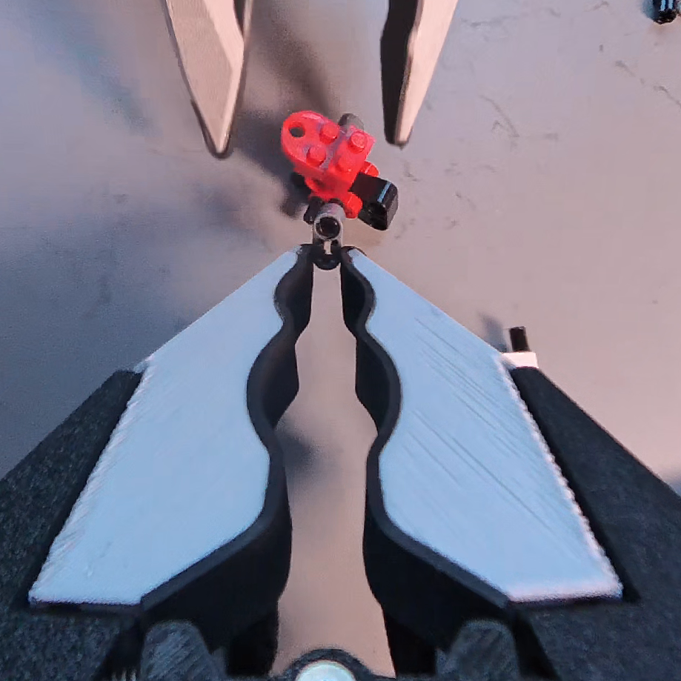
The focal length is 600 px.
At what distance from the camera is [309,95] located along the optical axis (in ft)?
0.62

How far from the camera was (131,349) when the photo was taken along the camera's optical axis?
161 mm

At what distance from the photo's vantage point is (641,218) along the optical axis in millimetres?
203

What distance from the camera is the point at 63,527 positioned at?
71 millimetres

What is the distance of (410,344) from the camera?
0.336 feet

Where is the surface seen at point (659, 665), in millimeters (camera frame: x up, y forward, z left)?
(-31, 60, -31)

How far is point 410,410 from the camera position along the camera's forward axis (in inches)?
3.48

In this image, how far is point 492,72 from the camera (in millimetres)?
205

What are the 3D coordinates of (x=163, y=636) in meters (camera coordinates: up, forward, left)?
(-0.029, 0.061, 0.018)

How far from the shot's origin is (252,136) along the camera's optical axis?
181 millimetres

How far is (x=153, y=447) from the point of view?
3.23 inches
